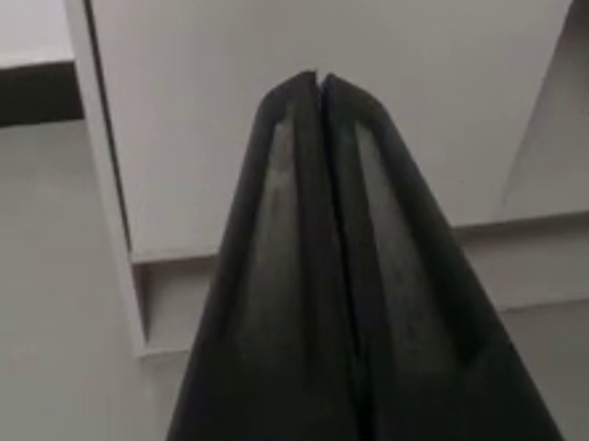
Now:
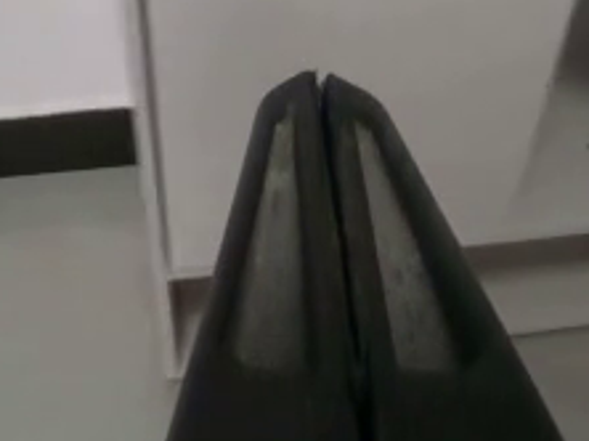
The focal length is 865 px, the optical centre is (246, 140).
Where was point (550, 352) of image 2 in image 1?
[546, 325]
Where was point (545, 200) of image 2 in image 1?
[542, 175]
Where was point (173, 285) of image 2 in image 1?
[140, 264]
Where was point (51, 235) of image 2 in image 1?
[18, 195]
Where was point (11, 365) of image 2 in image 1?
out of view
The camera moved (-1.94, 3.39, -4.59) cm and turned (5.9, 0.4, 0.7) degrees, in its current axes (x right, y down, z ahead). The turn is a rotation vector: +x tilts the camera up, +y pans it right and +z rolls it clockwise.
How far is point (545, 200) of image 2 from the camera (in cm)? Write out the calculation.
In image 1: (542, 175)
Lens distortion: small
Corrected for the turn = (542, 175) rotated by (-5.9, -0.4, -0.7) degrees = (539, 261)
Shift in y = 261 - 200 = 61 px
Pixels from centre = 261 - 140 = 121 px
Depth = (focal length × move down - pixels from centre × move ahead) / shift = (865 × 3.39 - 121 × (-4.59)) / 61 = (2932.35 - (-555.39)) / 61 = 3487.74 / 61 = 57.2 cm
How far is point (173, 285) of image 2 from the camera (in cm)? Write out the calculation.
In image 1: (140, 264)
Lens distortion: small
Corrected for the turn = (140, 264) rotated by (-5.9, -0.4, -0.7) degrees = (134, 358)
Shift in y = 358 - 285 = 73 px
Pixels from centre = 358 - 140 = 218 px
Depth = (focal length × move down - pixels from centre × move ahead) / shift = (865 × 3.39 - 218 × (-4.59)) / 73 = (2932.35 - (-1000.62)) / 73 = 3932.97 / 73 = 53.9 cm
